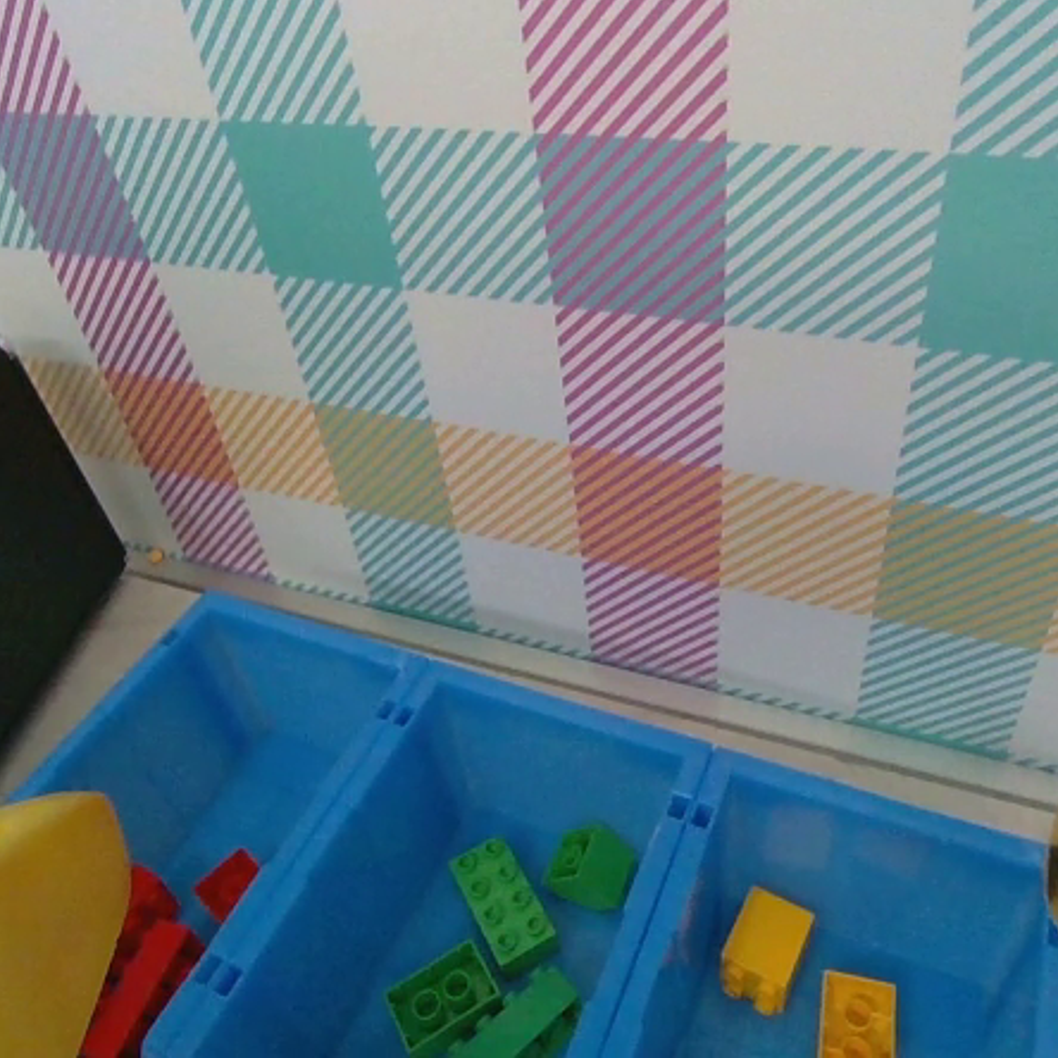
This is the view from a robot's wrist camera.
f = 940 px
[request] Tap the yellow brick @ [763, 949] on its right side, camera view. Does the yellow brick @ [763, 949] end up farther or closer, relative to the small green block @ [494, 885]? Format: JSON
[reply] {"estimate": "closer"}
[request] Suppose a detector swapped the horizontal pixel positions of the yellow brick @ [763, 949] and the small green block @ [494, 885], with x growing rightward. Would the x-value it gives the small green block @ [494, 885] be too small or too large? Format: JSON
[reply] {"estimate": "too large"}
